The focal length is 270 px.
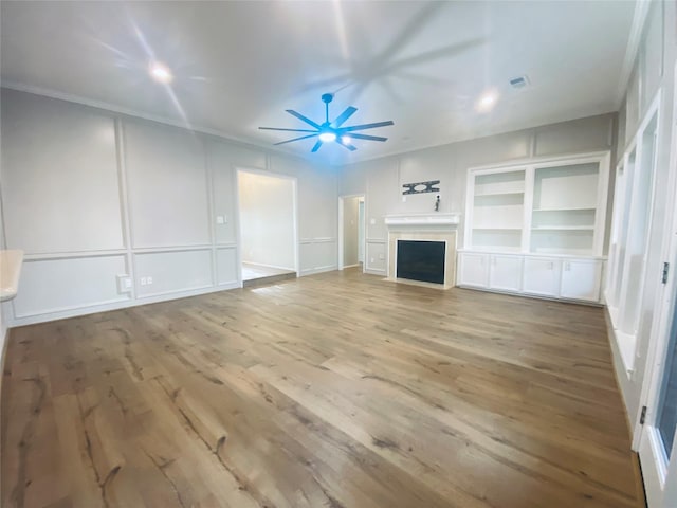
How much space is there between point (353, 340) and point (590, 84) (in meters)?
4.03

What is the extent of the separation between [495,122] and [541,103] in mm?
758

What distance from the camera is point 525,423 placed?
1.65 meters

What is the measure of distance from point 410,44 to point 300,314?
10.5 feet

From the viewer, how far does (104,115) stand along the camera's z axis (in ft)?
12.2

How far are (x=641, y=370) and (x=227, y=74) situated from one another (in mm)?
4185

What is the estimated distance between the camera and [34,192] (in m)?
3.28

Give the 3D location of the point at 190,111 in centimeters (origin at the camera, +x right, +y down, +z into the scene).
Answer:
(-215, -208, 398)

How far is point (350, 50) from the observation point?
2.58m

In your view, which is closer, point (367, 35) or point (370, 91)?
point (367, 35)

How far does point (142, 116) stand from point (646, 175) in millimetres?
5873

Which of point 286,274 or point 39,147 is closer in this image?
point 39,147

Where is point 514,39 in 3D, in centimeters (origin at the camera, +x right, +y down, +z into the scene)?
(157, -191, 244)

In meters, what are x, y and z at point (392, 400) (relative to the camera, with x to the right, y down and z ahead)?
(0.37, 1.01, 1.87)

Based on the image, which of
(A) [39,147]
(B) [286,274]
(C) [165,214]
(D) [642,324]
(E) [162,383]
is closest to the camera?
(D) [642,324]

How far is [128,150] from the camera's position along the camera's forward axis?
12.9 feet

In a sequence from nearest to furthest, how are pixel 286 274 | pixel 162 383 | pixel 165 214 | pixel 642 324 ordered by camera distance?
pixel 642 324 → pixel 162 383 → pixel 165 214 → pixel 286 274

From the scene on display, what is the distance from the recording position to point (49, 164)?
335 cm

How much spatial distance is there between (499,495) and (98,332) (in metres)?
3.92

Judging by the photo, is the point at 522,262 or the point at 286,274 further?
the point at 286,274

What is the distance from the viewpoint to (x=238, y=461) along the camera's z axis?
4.55 ft

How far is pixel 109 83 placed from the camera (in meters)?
3.17

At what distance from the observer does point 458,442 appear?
150 centimetres
